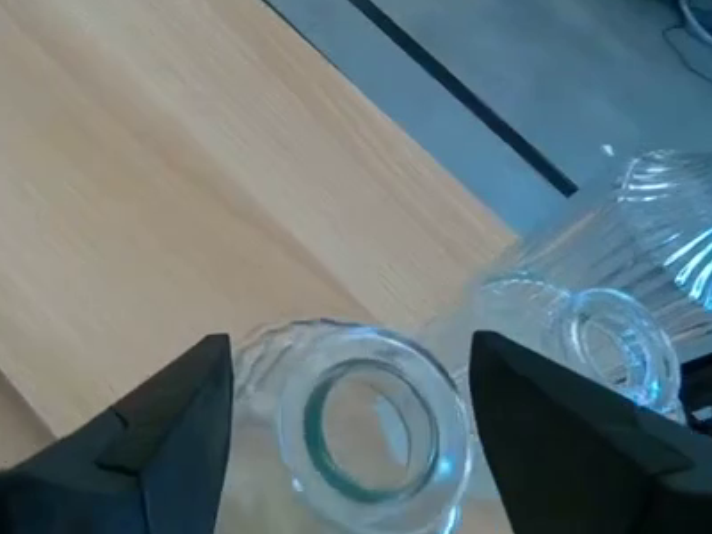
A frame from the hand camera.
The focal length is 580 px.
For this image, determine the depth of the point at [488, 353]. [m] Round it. 0.10
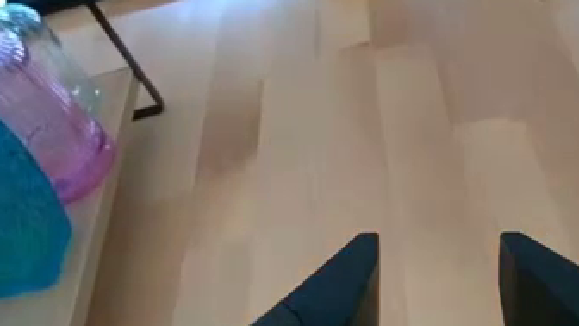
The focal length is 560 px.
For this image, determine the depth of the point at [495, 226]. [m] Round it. 0.31
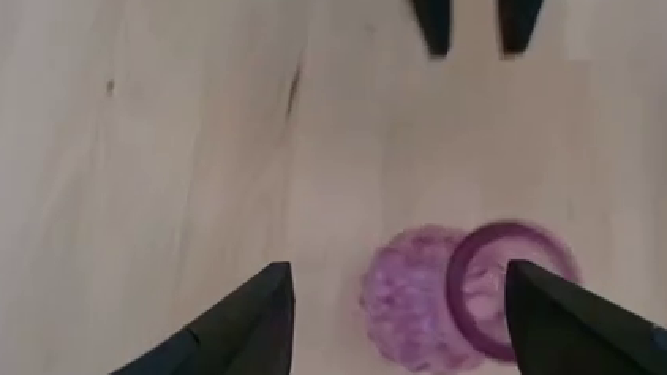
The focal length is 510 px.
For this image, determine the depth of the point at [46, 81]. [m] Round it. 0.25
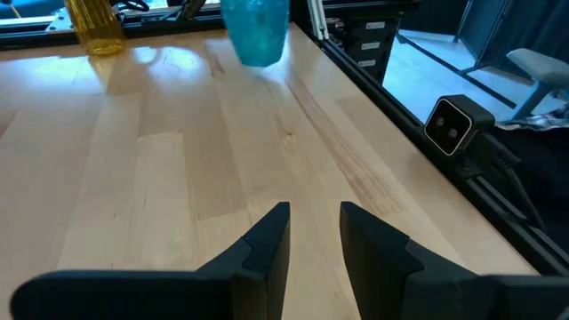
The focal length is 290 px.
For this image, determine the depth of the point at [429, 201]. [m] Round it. 0.25
